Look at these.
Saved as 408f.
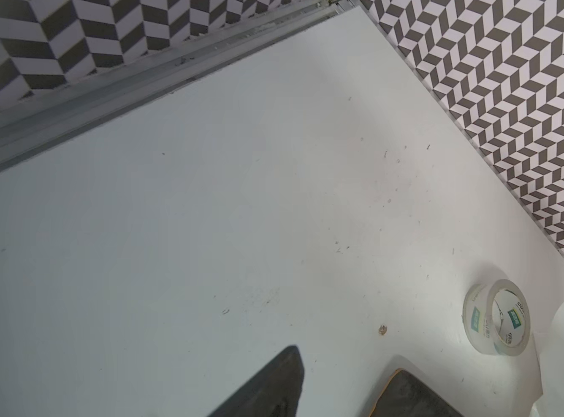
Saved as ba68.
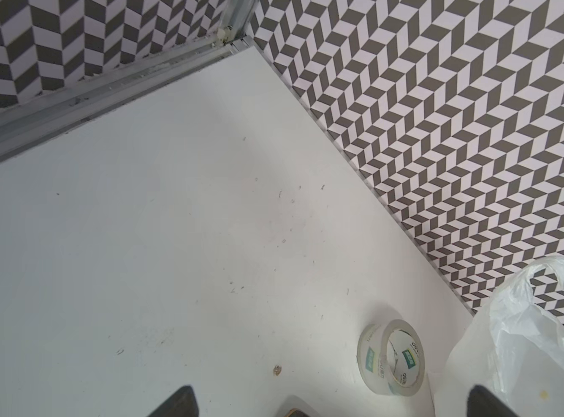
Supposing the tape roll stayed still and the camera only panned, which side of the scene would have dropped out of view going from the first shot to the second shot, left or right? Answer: Left.
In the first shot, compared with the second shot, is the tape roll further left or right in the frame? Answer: Right.
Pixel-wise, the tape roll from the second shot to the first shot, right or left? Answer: Right.
